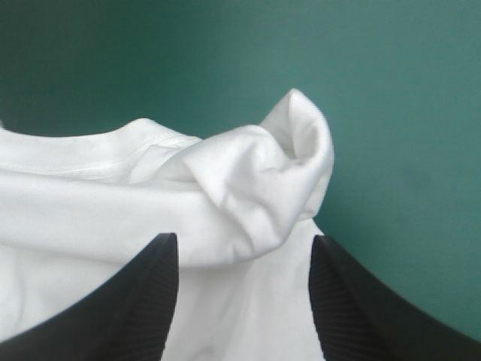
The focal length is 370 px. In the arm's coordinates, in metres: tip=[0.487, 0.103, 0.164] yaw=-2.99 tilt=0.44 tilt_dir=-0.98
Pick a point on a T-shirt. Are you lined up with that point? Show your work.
T-shirt: pixel (91, 204)
Going straight down, the gripper lands at: (250, 252)
Gap right in the image ≈ -0.071 m
Gap up in the image ≈ 0.014 m
Image right, in the arm's axes = (cos(yaw), sin(yaw)) = (cos(-2.99), sin(-2.99)) = (-0.989, -0.151)
Image up, in the arm's axes = (-sin(yaw), cos(yaw)) = (0.151, -0.989)
Move = gap right × image right + gap up × image up = -0.071 × (-0.989, -0.151) + 0.014 × (0.151, -0.989) = (0.072, -0.003) m
Target = tip + move = (0.487, 0.103) + (0.072, -0.003) = (0.559, 0.100) m
Distance to move = √(0.072² + (-0.003)²) = 0.072 m
Lined up (within 0.02 m)? 0.072 ≥ 0.02, so no
